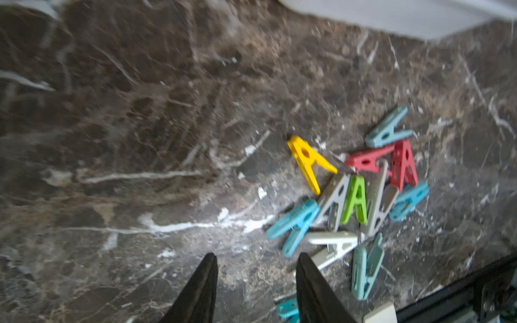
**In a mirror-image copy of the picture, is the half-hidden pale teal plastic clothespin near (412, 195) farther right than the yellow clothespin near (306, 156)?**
No

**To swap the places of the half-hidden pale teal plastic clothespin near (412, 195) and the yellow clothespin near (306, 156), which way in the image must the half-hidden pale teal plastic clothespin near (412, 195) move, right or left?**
Left

